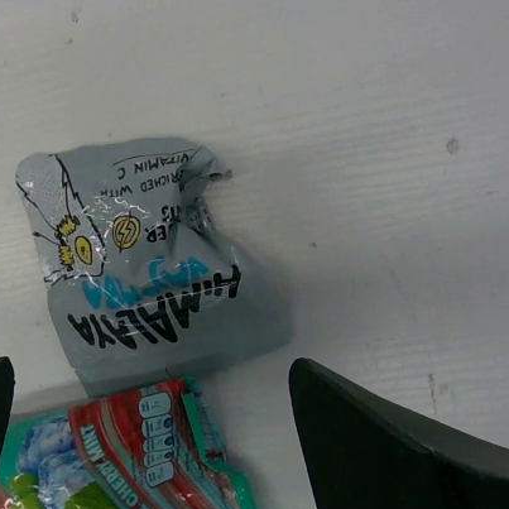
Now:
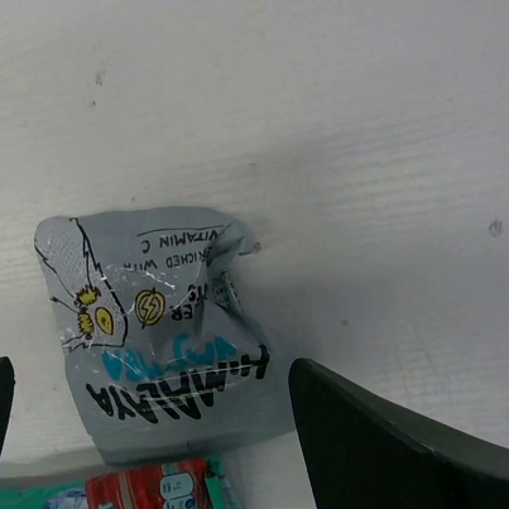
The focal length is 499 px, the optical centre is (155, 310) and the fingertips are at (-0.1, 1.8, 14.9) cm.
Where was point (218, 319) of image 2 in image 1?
[191, 240]
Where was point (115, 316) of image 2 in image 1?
[93, 243]
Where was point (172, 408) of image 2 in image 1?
[150, 332]
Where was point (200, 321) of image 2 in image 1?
[174, 242]
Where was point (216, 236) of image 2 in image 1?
[187, 159]
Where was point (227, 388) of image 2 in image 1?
[202, 309]
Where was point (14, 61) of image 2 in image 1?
out of view
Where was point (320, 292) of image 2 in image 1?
[288, 215]
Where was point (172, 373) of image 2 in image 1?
[149, 298]
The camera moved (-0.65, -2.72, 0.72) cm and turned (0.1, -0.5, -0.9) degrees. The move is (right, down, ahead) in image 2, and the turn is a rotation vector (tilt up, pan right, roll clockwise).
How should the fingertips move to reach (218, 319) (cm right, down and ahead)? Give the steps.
Match in image 1: (191, 240)
Lens distortion: small
Corrected for the turn = (191, 240) rotated by (-0.1, 0.5, 0.9) degrees = (196, 241)
Parallax in y = 241 - 319 = -78 px
Pixels from centre = 241 - 310 = -69 px
Depth = (focal length × move down - pixels from centre × move ahead) / parallax = (499 × (-2.72) - (-69) × 0.72) / (-78) = (-1357.28 - (-49.68)) / (-78) = -1307.6 / (-78) = 16.8 cm
Right of the camera = (x - centre x) × depth / focal length = (218 - 155) × 16.8 / 499 = 2.1 cm
Down from the camera = (y - centre y) × depth / focal length = (319 - 310) × 16.8 / 499 = 0.3 cm
From the fingertips = (right, down, depth) - fingertips = (2.1, 0.3, 16.8) - (-0.1, 1.8, 14.9) = (2.2, -1.5, 1.9) cm
Between the fingers? no
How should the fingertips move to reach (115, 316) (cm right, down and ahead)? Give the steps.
Match in image 1: (93, 243)
Lens distortion: small
Corrected for the turn = (93, 243) rotated by (-0.1, 0.5, 0.9) degrees = (98, 243)
Parallax in y = 243 - 316 = -73 px
Pixels from centre = 243 - 310 = -67 px
Depth = (focal length × move down - pixels from centre × move ahead) / parallax = (499 × (-2.72) - (-67) × 0.72) / (-73) = (-1357.28 - (-48.24)) / (-73) = -1309.04 / (-73) = 17.9 cm
Right of the camera = (x - centre x) × depth / focal length = (115 - 155) × 17.9 / 499 = -1.4 cm
Down from the camera = (y - centre y) × depth / focal length = (316 - 310) × 17.9 / 499 = 0.2 cm
From the fingertips = (right, down, depth) - fingertips = (-1.4, 0.2, 17.9) - (-0.1, 1.8, 14.9) = (-1.3, -1.6, 3.0) cm
Between the fingers? no
